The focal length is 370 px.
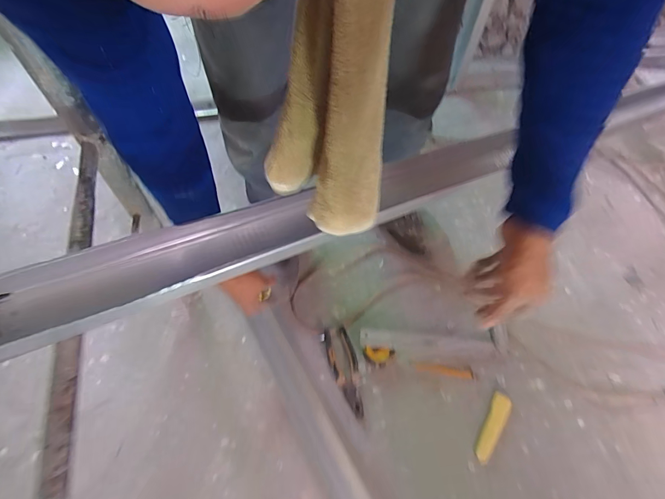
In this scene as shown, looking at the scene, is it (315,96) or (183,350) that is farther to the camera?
(183,350)

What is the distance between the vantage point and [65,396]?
13.56 inches

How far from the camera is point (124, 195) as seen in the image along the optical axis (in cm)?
62.7

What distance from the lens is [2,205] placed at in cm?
108.3

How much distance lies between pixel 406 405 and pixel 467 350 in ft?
0.62

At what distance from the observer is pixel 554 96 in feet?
1.18

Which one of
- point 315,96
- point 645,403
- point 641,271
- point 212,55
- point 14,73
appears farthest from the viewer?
point 14,73

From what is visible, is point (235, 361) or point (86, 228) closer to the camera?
point (86, 228)

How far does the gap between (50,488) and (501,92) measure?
145.8cm

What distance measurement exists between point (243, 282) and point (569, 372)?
73.4 centimetres

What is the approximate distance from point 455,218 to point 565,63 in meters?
0.69

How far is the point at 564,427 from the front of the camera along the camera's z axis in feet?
2.48

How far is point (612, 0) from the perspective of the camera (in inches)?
11.87

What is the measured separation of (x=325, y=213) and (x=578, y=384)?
79.1cm

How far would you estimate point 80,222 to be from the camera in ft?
1.47

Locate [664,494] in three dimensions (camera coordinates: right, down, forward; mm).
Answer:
(630, 466, 696)

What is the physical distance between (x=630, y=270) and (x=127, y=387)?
1239 millimetres

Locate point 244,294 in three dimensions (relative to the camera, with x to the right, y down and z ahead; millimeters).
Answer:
(-147, 75, 614)

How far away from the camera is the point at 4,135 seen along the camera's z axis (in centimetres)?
131.5

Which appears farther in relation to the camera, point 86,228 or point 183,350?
point 183,350

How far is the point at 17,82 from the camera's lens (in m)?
1.59

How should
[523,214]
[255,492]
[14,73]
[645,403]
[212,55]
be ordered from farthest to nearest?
1. [14,73]
2. [645,403]
3. [255,492]
4. [212,55]
5. [523,214]

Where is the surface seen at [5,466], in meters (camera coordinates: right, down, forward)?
(-0.616, 0.409, 0.690)
